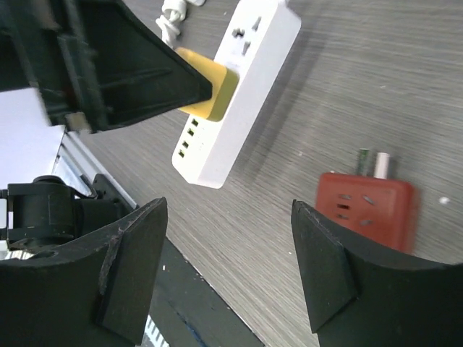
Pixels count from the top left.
Which of the plug and the strip has the smaller distance to the fingertips?
The plug

Which direction, left or right, aligns the end effector with the red cube?
Right

